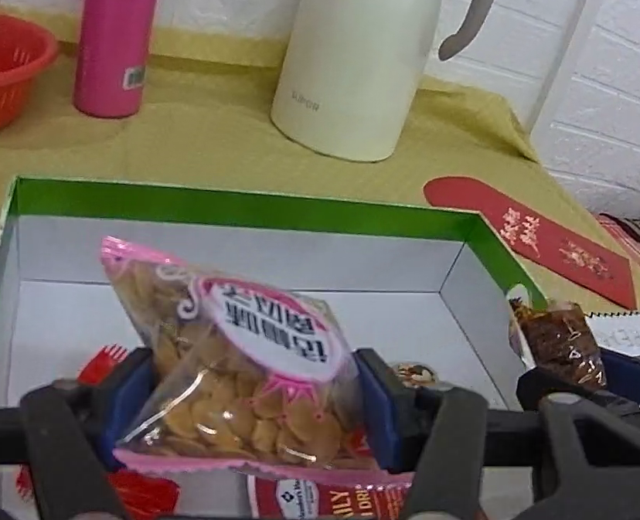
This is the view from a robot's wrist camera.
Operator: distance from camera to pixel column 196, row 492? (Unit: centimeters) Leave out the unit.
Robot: 22
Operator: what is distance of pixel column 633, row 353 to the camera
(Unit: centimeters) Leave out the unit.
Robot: 42
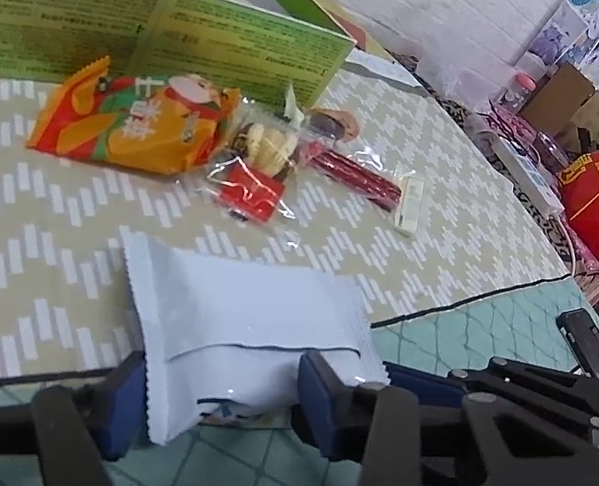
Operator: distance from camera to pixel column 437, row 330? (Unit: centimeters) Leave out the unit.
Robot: 28
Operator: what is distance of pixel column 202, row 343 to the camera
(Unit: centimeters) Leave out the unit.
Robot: 15
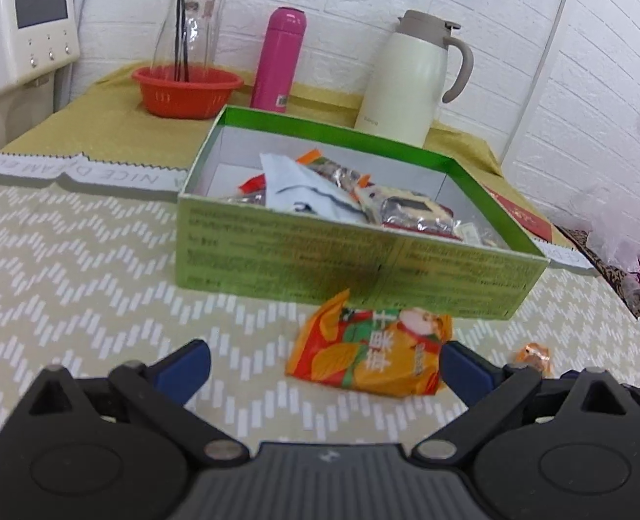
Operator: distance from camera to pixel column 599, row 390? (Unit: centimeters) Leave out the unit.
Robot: 7
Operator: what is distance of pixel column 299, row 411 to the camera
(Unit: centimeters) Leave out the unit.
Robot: 18
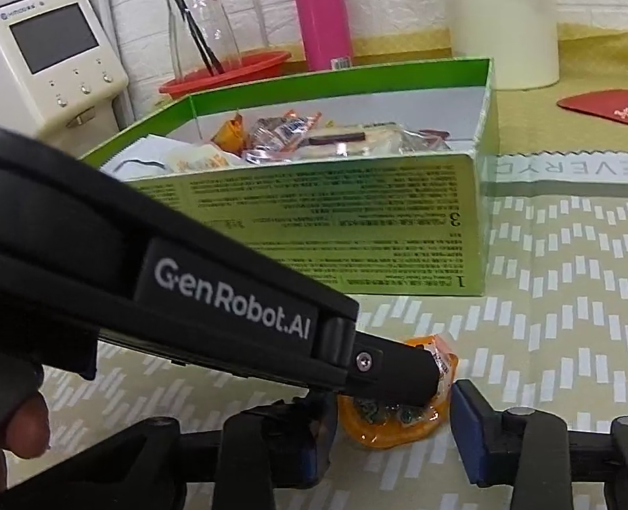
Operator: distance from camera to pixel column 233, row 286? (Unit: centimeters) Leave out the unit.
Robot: 7
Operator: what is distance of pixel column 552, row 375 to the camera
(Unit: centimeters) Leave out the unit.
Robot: 17
